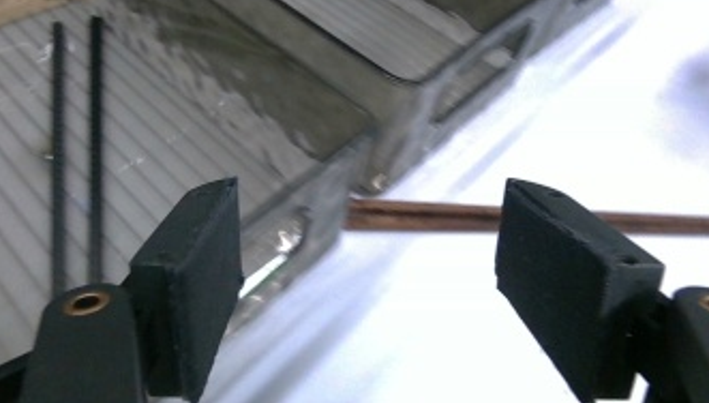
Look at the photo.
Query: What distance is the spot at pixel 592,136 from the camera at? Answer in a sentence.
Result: Relative to the camera, the spot at pixel 592,136 sits at a depth of 29.4 cm.
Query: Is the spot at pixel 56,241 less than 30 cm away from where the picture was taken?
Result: yes
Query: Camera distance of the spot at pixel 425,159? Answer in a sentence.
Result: The z-distance from the camera to the spot at pixel 425,159 is 25.9 cm.
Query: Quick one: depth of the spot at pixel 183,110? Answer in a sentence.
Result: The z-distance from the camera to the spot at pixel 183,110 is 24.7 cm.
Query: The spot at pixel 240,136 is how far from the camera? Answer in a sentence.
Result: Measured from the camera, the spot at pixel 240,136 is 23.5 cm away.
